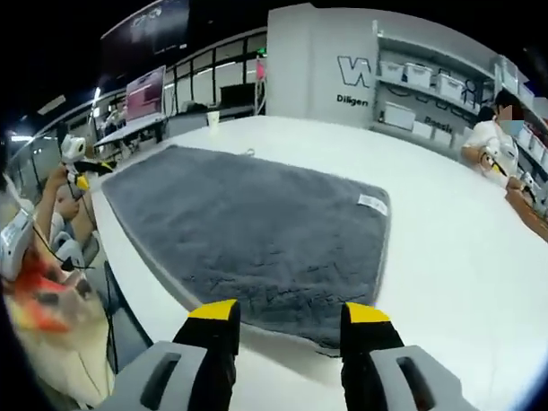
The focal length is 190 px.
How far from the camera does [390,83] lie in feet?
4.767

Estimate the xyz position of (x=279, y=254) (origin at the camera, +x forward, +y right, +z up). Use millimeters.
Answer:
(200, 6, -52)

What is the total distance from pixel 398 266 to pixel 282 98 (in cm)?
298.3

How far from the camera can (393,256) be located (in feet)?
0.634

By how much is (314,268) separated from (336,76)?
2891mm

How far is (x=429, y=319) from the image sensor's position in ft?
0.380

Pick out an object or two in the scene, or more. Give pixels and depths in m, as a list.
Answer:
- white label (372,203): 0.279 m

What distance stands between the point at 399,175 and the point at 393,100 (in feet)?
7.784

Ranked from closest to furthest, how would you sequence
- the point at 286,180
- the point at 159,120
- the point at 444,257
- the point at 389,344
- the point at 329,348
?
the point at 389,344 → the point at 329,348 → the point at 444,257 → the point at 286,180 → the point at 159,120

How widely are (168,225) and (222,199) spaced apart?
97 millimetres

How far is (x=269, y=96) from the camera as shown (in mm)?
2674

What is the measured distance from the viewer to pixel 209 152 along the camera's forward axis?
0.533 meters

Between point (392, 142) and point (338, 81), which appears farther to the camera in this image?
point (338, 81)

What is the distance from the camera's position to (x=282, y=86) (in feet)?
8.205

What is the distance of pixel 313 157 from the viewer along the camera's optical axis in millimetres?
480

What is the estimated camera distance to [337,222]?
241 mm

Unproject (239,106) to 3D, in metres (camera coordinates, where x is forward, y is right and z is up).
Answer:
(2.692, -0.552, 1.575)

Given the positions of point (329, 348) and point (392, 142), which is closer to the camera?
point (329, 348)
